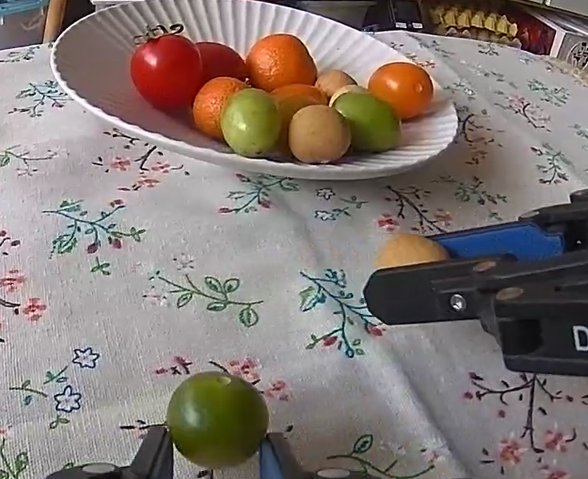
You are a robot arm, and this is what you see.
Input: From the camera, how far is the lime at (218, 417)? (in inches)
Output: About 5.6 in from the camera.
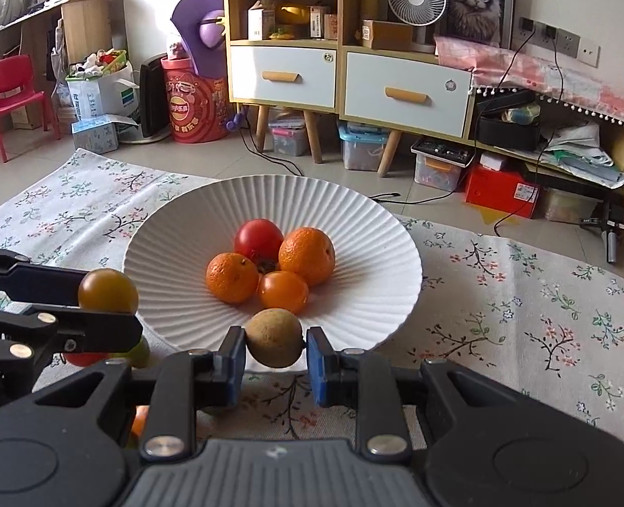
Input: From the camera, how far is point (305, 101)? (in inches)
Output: About 43.5 in from the camera.
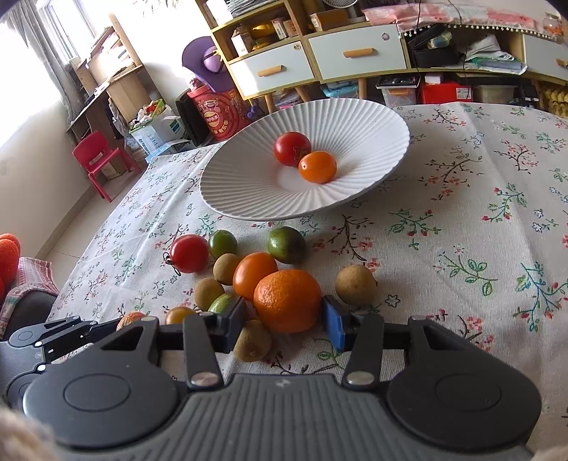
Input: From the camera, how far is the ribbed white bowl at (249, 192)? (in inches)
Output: About 9.8 in from the camera.
